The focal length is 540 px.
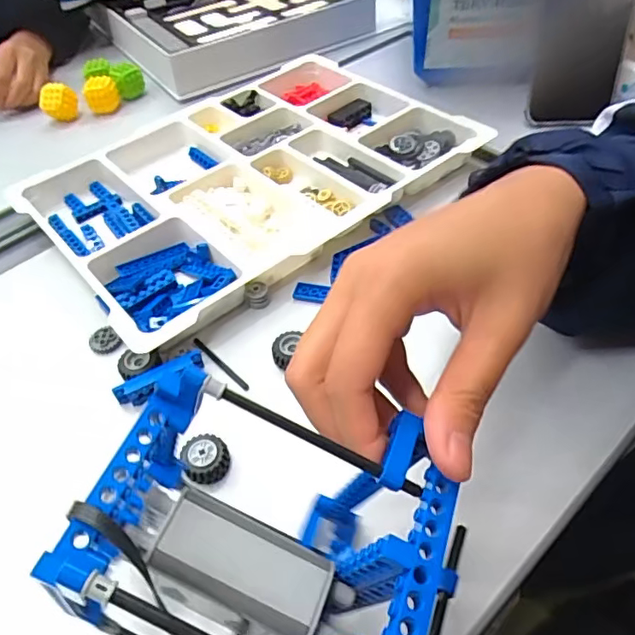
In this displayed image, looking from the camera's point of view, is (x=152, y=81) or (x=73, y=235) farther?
(x=152, y=81)

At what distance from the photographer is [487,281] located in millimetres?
196

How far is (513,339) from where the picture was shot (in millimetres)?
197

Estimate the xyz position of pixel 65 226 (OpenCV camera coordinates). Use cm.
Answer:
(-23.2, -8.4, 49.5)

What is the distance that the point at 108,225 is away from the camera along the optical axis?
48.7 centimetres

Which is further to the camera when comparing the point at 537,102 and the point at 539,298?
the point at 537,102

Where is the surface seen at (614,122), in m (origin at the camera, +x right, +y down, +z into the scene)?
(0.196, -0.129, 0.374)

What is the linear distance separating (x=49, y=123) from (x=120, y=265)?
1.028 ft

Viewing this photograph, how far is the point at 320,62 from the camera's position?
63.3 centimetres

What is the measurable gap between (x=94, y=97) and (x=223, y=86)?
152mm

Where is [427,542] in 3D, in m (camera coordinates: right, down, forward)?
(0.037, 0.076, 0.182)

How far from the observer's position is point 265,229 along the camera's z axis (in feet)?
1.523

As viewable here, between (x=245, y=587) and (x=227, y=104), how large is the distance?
1.683 ft

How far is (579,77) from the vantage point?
1.951ft

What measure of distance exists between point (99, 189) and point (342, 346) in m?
0.421

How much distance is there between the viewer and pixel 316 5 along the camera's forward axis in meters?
0.700

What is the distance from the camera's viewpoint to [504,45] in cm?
57.4

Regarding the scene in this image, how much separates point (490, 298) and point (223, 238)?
290mm

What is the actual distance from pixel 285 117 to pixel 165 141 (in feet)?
0.409

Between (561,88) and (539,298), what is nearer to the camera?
(539,298)

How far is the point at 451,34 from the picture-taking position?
1.825 feet

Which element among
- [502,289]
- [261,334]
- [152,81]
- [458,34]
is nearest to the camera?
[502,289]

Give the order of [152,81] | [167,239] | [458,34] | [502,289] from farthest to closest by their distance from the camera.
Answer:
[152,81] > [458,34] > [167,239] > [502,289]
